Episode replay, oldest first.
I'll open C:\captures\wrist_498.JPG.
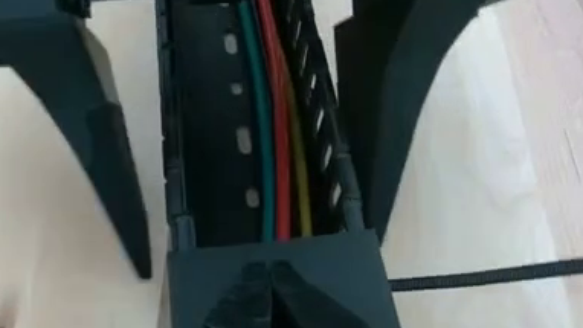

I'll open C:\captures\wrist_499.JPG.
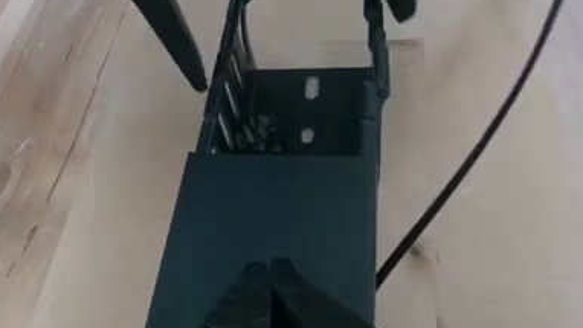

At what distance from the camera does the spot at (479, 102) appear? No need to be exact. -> 18 cm
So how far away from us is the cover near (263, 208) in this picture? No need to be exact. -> 12 cm
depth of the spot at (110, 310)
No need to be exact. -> 14 cm
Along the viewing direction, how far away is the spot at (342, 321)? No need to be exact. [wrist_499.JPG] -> 8 cm
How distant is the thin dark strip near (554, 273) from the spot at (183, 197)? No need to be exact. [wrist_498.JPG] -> 13 cm
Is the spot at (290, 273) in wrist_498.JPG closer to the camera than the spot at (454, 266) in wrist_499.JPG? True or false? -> true
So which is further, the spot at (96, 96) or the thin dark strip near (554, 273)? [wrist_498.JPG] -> the thin dark strip near (554, 273)
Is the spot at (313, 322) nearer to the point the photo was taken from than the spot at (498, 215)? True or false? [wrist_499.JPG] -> true
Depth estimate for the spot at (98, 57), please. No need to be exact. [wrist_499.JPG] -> 21 cm
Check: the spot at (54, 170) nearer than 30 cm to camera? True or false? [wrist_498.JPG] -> true
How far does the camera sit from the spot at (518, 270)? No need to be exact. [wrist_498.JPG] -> 17 cm
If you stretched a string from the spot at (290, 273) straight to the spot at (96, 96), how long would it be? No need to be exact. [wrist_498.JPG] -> 7 cm
